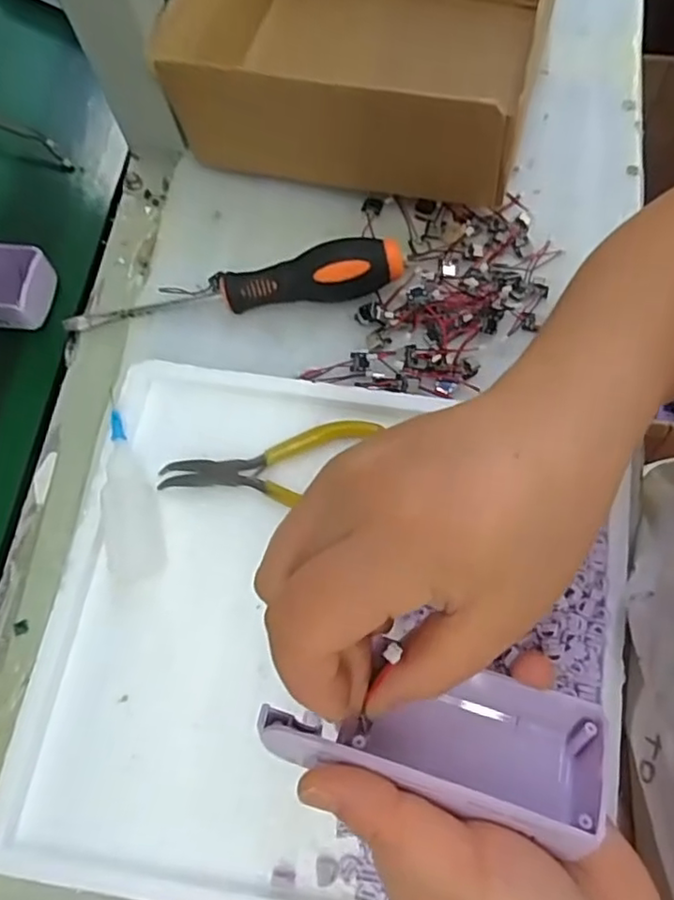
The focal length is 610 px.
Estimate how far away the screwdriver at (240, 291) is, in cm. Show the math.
Edge pixels: (66, 332), (400, 248)
Actual size parallel to the image plane ≈ 20.1 cm
Size in pixels = √((400 − 66)² + (332 − 248)²) = 344 px
Distance from the camera = focal length × actual size / size in pixels = 610 × 20.1 / 344 = 35.6 cm
